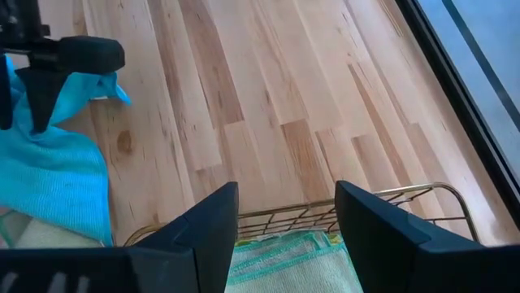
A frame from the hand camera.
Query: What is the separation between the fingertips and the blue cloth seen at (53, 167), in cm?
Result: 29.2 cm.
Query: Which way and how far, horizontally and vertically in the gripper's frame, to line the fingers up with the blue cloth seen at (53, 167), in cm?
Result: 23.7 cm to the left / 6.3 cm down.
